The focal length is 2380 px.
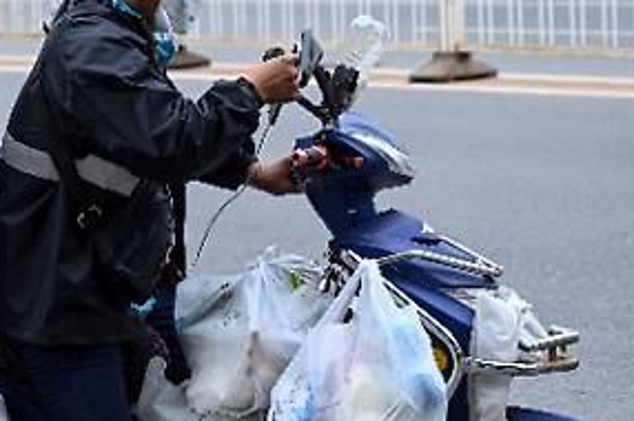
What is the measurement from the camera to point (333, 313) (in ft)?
16.4

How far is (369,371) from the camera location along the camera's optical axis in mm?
4863

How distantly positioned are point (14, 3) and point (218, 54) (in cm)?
330

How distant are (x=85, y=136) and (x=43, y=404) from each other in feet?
1.97

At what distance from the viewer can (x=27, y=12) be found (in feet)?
71.8

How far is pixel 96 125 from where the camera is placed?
486 centimetres

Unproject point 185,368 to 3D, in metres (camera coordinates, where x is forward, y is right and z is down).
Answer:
(5.21, -0.29, 0.35)

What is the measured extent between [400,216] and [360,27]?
16.9 inches

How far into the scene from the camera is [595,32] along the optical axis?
17995 millimetres

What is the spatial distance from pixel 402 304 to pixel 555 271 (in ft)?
15.9

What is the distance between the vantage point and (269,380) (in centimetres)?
509

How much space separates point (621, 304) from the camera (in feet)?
29.8

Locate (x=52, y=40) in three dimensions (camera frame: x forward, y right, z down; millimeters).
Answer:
(4980, -555, -356)

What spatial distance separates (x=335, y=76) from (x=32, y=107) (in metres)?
0.64

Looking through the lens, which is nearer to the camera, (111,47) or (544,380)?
(111,47)

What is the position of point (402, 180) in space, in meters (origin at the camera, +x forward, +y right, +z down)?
(5.17, 0.18, -0.06)

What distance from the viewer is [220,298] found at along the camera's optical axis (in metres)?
5.23

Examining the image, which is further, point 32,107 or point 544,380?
point 544,380

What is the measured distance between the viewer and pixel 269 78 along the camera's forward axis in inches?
194

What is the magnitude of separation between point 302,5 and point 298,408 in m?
16.2
